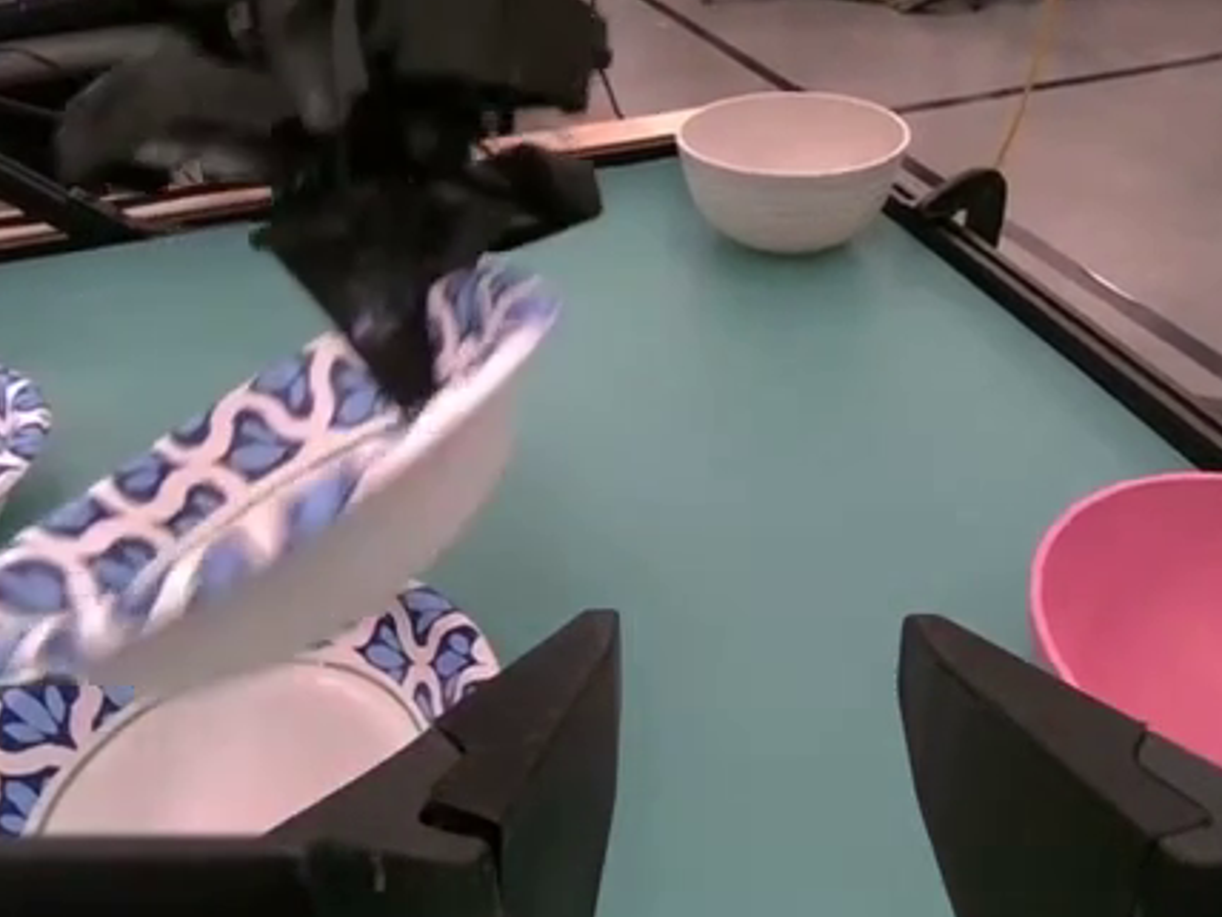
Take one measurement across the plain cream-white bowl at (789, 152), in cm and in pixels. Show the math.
True size ≈ 13.6 cm
Opposite edges: (686, 172), (897, 172)
Apparent size = 897 - 686 = 211 px
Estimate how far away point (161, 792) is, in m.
0.304
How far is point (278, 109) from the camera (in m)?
0.264
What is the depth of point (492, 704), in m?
0.080
